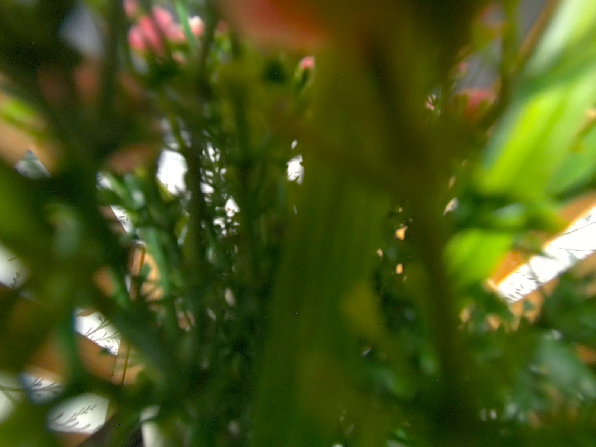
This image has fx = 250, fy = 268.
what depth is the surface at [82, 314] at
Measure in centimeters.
8.2 centimeters
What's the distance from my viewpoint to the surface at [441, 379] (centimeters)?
7.1 centimeters
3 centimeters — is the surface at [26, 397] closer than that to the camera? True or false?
false
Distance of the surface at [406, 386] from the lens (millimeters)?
73 millimeters
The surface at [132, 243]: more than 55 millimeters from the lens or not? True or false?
true
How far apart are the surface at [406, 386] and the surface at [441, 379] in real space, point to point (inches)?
0.4 inches
